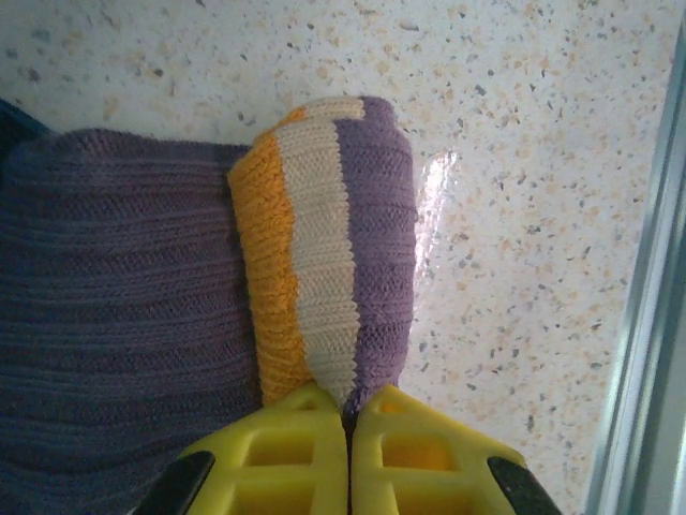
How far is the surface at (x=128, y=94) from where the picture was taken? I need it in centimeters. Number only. 10.2
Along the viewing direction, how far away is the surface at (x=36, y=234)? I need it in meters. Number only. 0.075
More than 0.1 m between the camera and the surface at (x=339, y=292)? No
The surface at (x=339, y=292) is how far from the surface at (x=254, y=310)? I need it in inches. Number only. 0.8
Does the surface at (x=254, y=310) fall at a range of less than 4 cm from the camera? No
